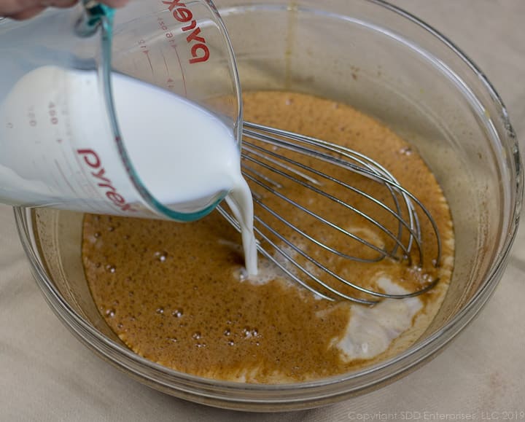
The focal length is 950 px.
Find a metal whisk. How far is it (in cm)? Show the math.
Position in the image: (312, 205)
Edges: (242, 154), (437, 281)
Span in the image = sqrt((437 - 242)^2 + (281 - 154)^2) = 233 px
True span ≈ 13.0 cm
Depth = focal length * true span / span in the image = 950 * 13.0 / 233 = 53.0 cm
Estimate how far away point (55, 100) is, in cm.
36.6
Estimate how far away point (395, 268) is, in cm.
51.6
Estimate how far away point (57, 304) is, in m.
0.442
